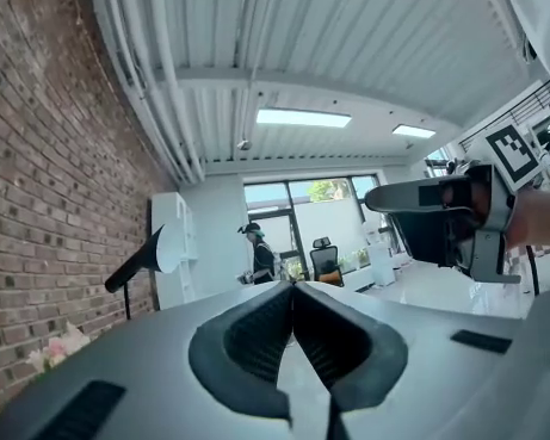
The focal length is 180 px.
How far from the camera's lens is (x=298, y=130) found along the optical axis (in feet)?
8.624

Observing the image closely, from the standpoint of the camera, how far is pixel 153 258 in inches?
16.26

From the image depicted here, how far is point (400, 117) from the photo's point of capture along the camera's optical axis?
2464mm

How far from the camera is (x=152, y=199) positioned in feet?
5.809

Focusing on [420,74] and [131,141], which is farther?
[420,74]

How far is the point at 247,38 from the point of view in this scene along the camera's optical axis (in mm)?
1102

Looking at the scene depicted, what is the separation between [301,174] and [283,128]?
1.239m

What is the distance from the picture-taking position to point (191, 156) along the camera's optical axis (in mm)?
2136

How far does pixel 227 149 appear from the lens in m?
2.853

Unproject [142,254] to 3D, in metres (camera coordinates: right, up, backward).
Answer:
(-0.346, -0.098, -0.425)

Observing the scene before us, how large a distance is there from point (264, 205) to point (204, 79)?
2471mm

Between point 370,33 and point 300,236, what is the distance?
3.327 metres

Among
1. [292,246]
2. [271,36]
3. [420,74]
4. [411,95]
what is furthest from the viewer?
[292,246]

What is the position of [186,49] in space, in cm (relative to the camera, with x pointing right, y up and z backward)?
(-81.9, 145.7, -109.7)

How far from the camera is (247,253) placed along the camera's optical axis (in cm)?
297.7

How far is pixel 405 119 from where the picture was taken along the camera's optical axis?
253.8cm

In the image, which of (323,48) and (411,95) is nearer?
(323,48)

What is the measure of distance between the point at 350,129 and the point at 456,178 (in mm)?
3265

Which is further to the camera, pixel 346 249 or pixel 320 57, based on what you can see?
pixel 346 249

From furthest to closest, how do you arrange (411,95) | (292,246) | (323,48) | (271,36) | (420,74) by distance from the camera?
(292,246), (411,95), (420,74), (323,48), (271,36)

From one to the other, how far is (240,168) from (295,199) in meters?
1.278

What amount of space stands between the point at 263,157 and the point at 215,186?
105.4cm

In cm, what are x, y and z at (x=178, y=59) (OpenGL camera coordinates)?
(-92.2, 142.1, -116.5)
